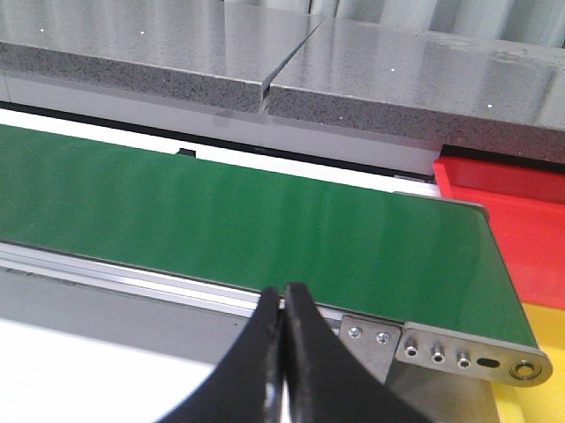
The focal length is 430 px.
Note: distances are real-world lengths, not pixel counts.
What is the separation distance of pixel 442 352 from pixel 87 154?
1.027 feet

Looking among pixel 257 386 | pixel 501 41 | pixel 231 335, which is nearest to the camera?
pixel 257 386

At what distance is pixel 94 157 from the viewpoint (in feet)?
1.220

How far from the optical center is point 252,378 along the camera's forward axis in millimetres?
74

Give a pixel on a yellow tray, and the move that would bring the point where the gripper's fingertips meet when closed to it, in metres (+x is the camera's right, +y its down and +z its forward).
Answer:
[538,401], offset (0.168, 0.101, 0.173)

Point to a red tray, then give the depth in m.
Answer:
[502, 219], 0.483 m

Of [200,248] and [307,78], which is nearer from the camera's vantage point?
[200,248]

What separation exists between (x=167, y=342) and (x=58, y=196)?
0.132 meters

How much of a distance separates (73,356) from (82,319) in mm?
24

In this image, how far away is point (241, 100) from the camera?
20.71 inches

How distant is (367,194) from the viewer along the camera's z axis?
0.363 m

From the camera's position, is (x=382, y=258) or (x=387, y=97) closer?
(x=382, y=258)

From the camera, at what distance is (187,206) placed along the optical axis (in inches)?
12.70

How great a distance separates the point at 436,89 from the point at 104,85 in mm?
424

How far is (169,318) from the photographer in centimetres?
27.6

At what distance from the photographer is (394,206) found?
351 mm

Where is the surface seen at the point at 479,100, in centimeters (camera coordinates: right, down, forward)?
(24.6, -12.3, 53.8)

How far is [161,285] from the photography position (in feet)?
0.859

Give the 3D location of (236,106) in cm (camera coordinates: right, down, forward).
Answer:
(-5.3, -11.7, 53.2)
